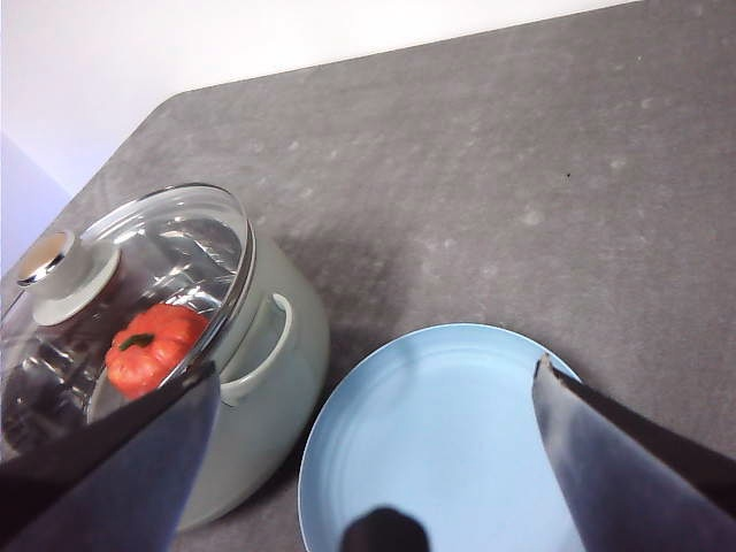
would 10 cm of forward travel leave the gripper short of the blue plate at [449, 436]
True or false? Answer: True.
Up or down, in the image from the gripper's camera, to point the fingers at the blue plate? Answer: Down.
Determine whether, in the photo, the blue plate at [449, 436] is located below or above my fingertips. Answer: Below.
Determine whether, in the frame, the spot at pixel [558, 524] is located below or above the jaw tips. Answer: Below.
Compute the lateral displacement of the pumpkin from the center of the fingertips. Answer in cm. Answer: Left by 16.0 cm.
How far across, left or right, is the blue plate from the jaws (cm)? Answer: Right by 5.0 cm.
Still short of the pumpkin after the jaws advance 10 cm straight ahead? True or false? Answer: True.
